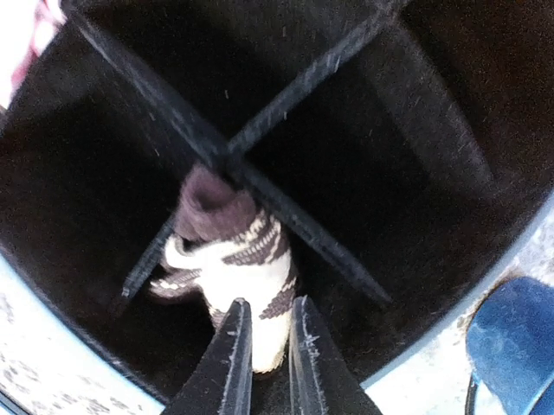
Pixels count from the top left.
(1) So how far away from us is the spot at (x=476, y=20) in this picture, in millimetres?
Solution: I'd estimate 118 mm.
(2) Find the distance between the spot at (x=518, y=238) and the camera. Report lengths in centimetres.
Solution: That's 7.9 cm.
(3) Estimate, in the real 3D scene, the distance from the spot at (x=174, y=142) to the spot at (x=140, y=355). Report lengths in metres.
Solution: Roughly 0.102 m.
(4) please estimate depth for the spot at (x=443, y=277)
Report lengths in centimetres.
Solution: About 9.5 cm.
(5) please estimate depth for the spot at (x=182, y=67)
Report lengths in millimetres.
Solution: It's roughly 133 mm from the lens.
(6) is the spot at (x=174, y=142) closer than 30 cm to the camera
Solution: Yes
